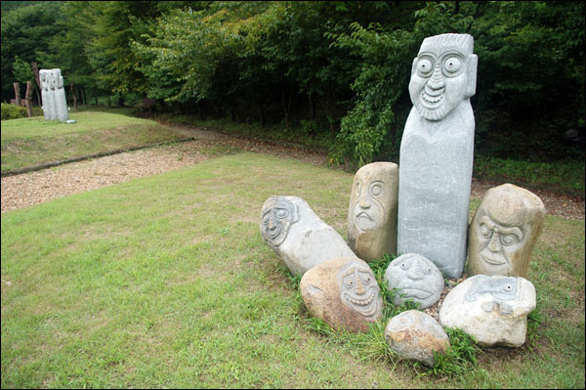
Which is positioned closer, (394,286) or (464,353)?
(464,353)

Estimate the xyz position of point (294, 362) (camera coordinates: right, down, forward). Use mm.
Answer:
(11, 1261, 2906)

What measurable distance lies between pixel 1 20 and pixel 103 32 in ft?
18.7

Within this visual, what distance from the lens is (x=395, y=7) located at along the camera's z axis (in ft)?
30.5

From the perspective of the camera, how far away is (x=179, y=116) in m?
18.7

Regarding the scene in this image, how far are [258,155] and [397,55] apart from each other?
183 inches

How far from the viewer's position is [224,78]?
13.6 m

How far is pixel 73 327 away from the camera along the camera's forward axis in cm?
328

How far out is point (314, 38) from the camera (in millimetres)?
10078

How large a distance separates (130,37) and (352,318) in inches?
668

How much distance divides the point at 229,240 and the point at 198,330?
72.6 inches

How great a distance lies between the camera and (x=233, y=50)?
1084cm

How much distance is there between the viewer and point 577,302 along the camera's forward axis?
380 centimetres

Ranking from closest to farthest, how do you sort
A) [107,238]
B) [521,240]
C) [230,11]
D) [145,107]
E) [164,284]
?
[521,240]
[164,284]
[107,238]
[230,11]
[145,107]

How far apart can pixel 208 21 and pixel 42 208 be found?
24.1 ft

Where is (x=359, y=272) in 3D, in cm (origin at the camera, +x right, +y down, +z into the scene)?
(58, 67, 332)

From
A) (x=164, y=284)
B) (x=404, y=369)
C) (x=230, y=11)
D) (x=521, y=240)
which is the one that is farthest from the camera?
(x=230, y=11)

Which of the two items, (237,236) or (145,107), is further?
(145,107)

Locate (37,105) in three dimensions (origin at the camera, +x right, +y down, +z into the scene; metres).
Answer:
(-17.95, -6.32, 27.05)

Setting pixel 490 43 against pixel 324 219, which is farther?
pixel 490 43

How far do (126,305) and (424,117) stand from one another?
130 inches

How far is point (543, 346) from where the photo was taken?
3.12 m

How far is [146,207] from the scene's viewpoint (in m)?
6.23
